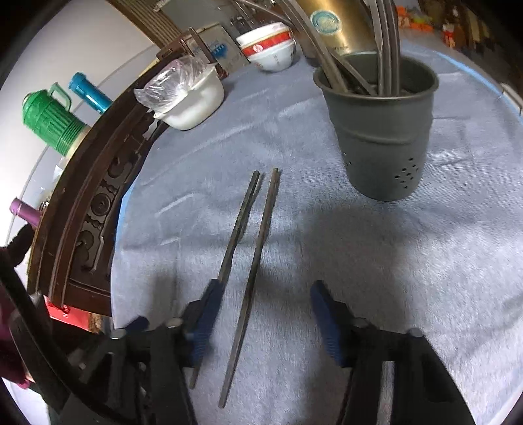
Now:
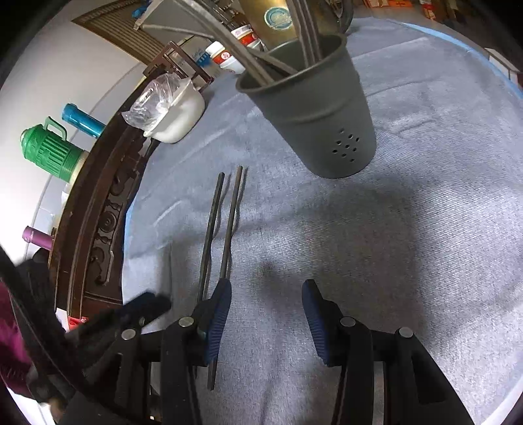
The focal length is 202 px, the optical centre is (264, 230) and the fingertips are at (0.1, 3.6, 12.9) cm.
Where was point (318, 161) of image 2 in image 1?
[374, 181]
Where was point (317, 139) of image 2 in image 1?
[381, 161]
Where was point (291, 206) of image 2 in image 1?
[333, 222]
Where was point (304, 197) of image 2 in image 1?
[348, 214]
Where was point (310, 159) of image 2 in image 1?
[365, 178]
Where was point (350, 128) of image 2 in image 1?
[417, 158]
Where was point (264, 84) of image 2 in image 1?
[339, 89]
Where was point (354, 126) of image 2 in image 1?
[419, 157]
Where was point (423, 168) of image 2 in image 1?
[460, 205]
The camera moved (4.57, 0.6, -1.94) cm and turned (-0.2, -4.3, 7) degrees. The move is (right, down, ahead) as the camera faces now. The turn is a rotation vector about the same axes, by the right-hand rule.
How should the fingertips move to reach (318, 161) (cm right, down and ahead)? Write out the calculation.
Same point in image 1: (374, 181)
Lens distortion: too large to triangulate
Depth: about 14.5 cm
Right of the camera: about 4.2 cm
Down from the camera: about -5.4 cm
From the fingertips = (right, down, depth) - fingertips = (4.2, -5.4, 14.5) - (0.1, 3.6, 12.9) = (4.1, -9.0, 1.6) cm
Is that point where the fingertips would close? no
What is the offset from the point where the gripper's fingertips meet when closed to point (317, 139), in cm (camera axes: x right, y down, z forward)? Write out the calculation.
Same point in image 1: (381, 161)
Lens distortion: too large to triangulate
Depth: about 12.1 cm
Right of the camera: about 3.5 cm
Down from the camera: about -6.1 cm
From the fingertips = (right, down, depth) - fingertips = (3.5, -6.1, 12.1) - (0.1, 3.6, 12.9) = (3.4, -9.7, -0.8) cm
Is that point where the fingertips would close? no
